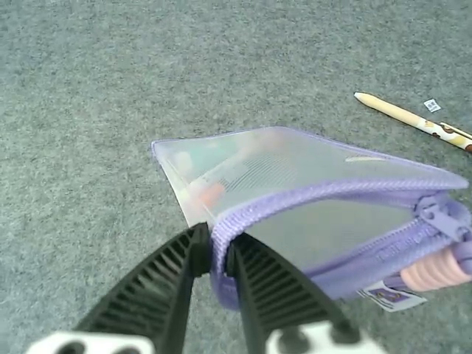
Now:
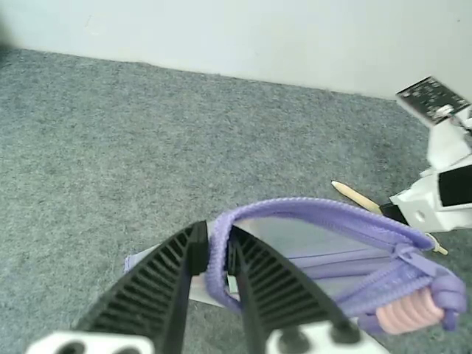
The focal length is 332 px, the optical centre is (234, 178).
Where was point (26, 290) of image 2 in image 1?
[34, 252]
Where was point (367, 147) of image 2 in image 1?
[393, 48]
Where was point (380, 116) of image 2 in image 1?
[405, 10]
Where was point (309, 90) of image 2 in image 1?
out of view
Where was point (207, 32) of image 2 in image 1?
out of view
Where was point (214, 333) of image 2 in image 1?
hidden
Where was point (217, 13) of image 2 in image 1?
out of view
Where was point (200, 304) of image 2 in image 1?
hidden
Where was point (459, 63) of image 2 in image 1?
out of view
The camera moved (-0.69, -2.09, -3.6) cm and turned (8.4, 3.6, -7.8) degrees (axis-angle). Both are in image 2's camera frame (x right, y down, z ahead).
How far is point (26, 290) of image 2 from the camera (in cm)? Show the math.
In image 1: (34, 252)
Lens distortion: small
With the camera's turn undone = (34, 252) rotated by (-8.4, -3.6, 7.8) degrees = (-17, 277)
Parallax in x = -17 − 26 = -43 px
Pixels from centre = -17 − 234 = -251 px
Depth = (focal length × move right − pixels from centre × move ahead) / parallax = (332 × (-0.69) − (-251) × (-3.6)) / (-43) = (-229.08 − 903.6) / (-43) = -1132.68 / (-43) = 26.3 cm
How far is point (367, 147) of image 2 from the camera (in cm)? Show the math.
In image 1: (393, 48)
Lens distortion: small
With the camera's turn undone = (393, 48) rotated by (-8.4, -3.6, 7.8) degrees = (374, 124)
Parallax in y = 124 − 147 = -23 px
Pixels from centre = 124 − 178 = -54 px
Depth = (focal length × move down − pixels from centre × move ahead) / parallax = (332 × (-2.09) − (-54) × (-3.6)) / (-23) = (-693.88 − 194.4) / (-23) = -888.28 / (-23) = 38.6 cm
